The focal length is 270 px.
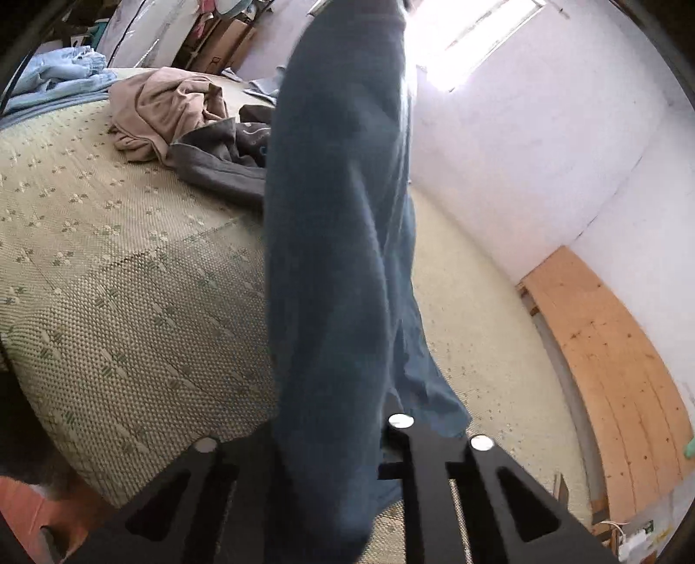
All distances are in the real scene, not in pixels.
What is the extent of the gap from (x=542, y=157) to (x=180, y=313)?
1716mm

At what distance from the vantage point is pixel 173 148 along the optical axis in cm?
21.6

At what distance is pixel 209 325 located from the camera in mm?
169

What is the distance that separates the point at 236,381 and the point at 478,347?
0.474m

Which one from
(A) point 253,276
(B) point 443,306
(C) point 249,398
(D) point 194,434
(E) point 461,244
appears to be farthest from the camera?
(E) point 461,244

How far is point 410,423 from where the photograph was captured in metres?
0.083

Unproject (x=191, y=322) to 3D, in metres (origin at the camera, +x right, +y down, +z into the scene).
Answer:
(-0.104, 0.015, 0.161)

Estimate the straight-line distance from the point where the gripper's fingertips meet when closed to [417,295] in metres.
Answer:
0.342

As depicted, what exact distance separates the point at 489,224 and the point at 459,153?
44.1 centimetres

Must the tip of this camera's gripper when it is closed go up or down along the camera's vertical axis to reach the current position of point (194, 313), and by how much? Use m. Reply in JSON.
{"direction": "up", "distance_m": 0.028}

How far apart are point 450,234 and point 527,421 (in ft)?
2.680

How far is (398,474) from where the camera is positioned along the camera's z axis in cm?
7.3

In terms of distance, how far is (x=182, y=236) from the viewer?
0.658ft

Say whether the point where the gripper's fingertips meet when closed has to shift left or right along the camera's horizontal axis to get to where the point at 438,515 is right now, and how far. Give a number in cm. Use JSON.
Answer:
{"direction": "right", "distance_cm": 2.1}

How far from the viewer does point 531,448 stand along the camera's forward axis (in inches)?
15.40

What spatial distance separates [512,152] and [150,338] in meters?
1.641

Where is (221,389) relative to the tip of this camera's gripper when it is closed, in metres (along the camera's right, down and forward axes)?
(-0.077, 0.019, 0.019)

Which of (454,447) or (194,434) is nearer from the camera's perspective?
(454,447)

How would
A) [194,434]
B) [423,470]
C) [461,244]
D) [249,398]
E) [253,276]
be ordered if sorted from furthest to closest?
[461,244] > [253,276] > [249,398] > [194,434] > [423,470]

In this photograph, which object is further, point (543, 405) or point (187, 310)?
point (543, 405)

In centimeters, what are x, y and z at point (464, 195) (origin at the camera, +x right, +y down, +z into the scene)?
(66.4, -57.9, 129.8)

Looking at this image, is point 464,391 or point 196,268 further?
point 464,391

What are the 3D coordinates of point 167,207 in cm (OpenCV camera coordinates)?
(-17.0, -9.0, 20.7)

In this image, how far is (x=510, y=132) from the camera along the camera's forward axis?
1030mm

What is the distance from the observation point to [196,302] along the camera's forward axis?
174 mm

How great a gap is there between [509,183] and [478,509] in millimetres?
1606

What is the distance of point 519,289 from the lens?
1440 millimetres
